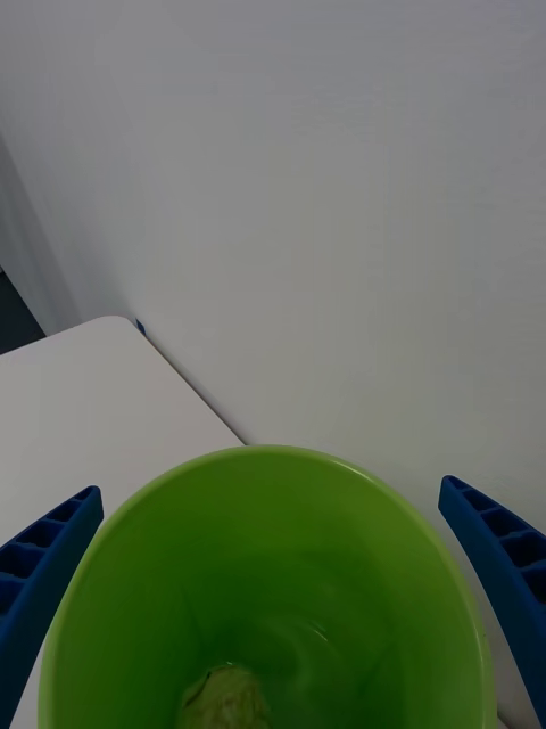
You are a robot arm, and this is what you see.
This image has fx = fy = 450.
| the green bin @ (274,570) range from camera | 28.6 cm. |
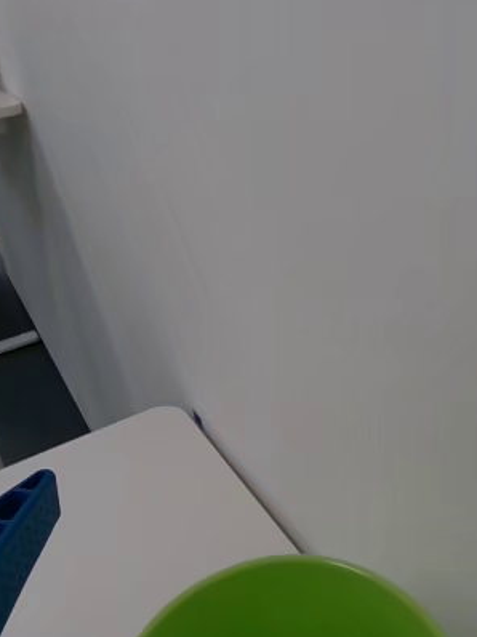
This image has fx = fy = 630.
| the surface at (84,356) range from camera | 160.9 cm. |
